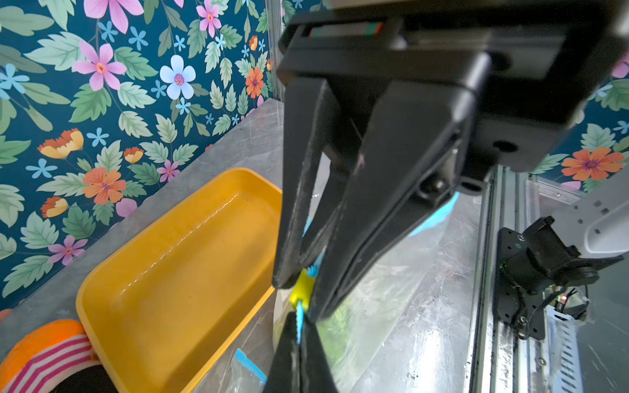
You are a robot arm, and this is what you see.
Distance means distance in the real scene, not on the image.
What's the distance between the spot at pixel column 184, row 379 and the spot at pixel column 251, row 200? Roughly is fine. Straight line: 13 in.
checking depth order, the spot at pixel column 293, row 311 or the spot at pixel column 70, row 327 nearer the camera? Pretty sure it's the spot at pixel column 293, row 311.
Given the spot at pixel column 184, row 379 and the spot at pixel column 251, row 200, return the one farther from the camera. The spot at pixel column 251, row 200 lies farther out.
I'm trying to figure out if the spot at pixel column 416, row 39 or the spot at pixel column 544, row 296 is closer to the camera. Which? Closer: the spot at pixel column 416, row 39
